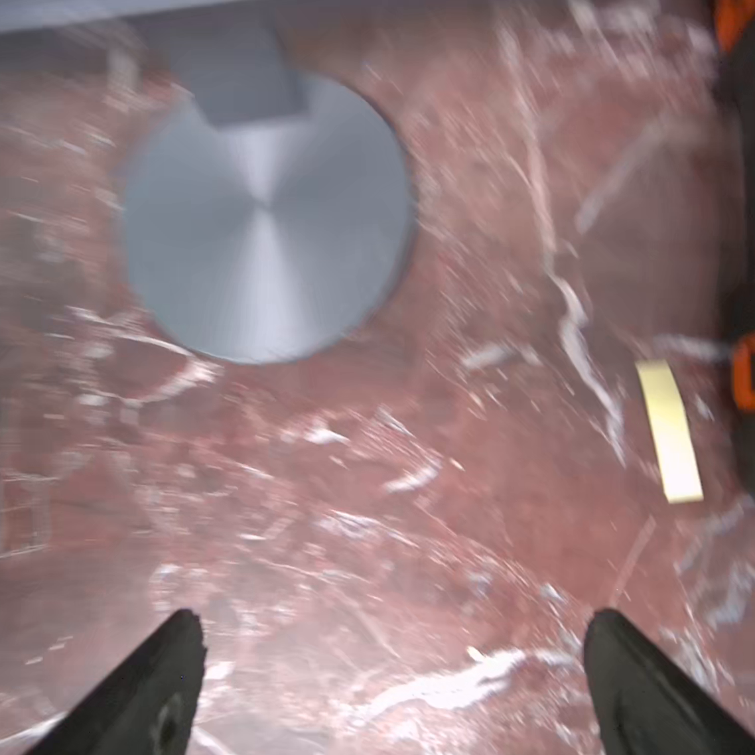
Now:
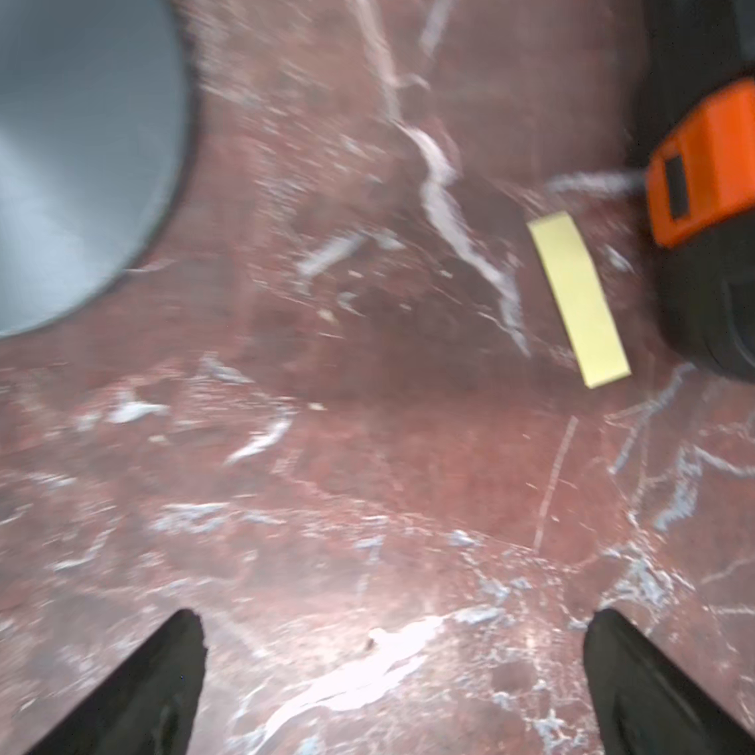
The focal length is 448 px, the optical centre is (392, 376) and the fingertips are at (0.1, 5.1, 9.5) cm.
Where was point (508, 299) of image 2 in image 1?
[614, 418]
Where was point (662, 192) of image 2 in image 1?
[745, 370]
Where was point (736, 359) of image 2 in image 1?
out of view
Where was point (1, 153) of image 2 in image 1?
[277, 242]
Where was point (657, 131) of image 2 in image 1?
[746, 325]
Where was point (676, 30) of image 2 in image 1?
out of view
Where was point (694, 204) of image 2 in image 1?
out of view
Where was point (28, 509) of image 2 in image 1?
[233, 490]
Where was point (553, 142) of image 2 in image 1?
[663, 312]
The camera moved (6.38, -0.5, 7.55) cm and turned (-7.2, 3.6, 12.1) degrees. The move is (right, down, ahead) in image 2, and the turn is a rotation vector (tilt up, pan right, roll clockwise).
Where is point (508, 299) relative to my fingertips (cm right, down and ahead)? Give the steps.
Same point in image 1: (614, 418)
Lens distortion: small
With the camera's turn undone = (614, 418) rotated by (7.2, -3.6, -12.1) degrees = (579, 318)
Parallax in x = 579 - 508 = 71 px
Pixels from centre = 579 - 392 = 187 px
Depth = (focal length * move right - pixels from centre * move ahead) / parallax = (448 * 6.38 - 187 * 7.55) / 71 = (2858.24 - 1411.85) / 71 = 1446.39 / 71 = 20.4 cm
Right of the camera: about 5.3 cm
Down from the camera: about -3.3 cm
From the fingertips = (right, down, depth) - fingertips = (5.3, -3.3, 20.4) - (0.1, 5.1, 9.5) = (5.2, -8.4, 10.9) cm
Between the fingers? no
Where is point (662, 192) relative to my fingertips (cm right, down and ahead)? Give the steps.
Same point in image 1: (745, 370)
Lens distortion: small, but non-square pixels can throw off triangulation
Estimated depth: about 18.4 cm
Right of the camera: about 11.1 cm
Down from the camera: about -7.1 cm
From the fingertips = (right, down, depth) - fingertips = (11.1, -7.1, 18.4) - (0.1, 5.1, 9.5) = (11.0, -12.2, 8.9) cm
Between the fingers? no
